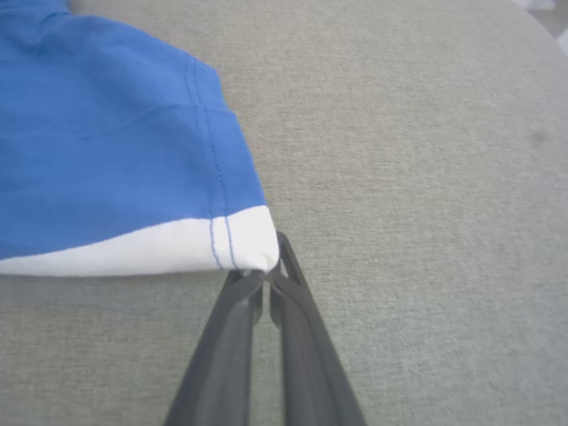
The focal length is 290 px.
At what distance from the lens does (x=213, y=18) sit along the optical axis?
225mm

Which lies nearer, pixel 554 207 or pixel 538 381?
pixel 538 381

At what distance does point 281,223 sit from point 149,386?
0.319ft

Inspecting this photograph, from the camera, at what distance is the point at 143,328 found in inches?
5.10

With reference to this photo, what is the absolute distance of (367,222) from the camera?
0.163 m

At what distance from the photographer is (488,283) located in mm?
161

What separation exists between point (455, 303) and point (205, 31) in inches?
9.56

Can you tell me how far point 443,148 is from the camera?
0.193 metres

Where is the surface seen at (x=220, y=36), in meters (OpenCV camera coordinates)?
(-0.047, -0.133, 0.215)

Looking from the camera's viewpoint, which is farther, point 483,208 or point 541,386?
point 483,208

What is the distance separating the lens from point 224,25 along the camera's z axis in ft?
0.729

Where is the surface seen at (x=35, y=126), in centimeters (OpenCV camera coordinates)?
(-12.1, -4.3, 12.9)

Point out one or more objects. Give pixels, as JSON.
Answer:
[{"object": "white hem", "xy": [142, 248]}]

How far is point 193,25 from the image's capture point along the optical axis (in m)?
0.219

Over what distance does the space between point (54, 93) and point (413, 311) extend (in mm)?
215

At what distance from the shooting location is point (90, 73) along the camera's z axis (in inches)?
5.58
